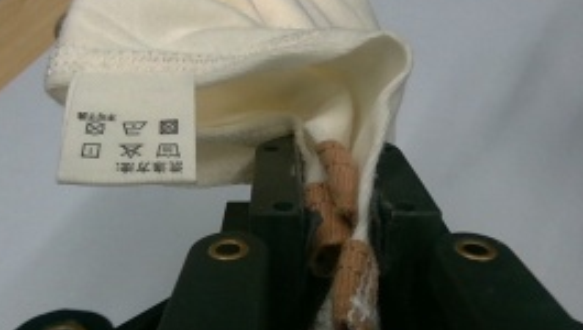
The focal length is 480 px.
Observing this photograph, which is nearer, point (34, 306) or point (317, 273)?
point (317, 273)

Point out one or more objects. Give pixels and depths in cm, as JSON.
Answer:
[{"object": "white care label", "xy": [124, 130], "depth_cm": 9.2}, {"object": "cream cloth bag", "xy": [229, 31], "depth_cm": 10.3}]

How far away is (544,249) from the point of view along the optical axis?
27.3 centimetres

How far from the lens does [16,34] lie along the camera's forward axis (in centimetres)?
37.5

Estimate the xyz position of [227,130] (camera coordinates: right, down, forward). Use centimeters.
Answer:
(-1.4, -0.7, 10.2)

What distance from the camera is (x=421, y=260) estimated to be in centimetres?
8.2

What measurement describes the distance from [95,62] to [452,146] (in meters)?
0.255

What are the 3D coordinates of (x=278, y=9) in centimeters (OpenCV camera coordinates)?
(-0.3, -3.4, 10.8)

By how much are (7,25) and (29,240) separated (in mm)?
201

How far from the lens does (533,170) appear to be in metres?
0.300

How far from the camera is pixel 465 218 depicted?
0.283 meters

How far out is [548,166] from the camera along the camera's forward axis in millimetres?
302

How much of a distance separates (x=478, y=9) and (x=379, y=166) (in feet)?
1.052

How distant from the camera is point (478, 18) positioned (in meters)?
0.366

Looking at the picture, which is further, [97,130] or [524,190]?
[524,190]

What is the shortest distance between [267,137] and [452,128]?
0.785 ft

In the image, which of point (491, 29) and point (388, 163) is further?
point (491, 29)

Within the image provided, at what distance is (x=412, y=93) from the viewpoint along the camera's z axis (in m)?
0.331
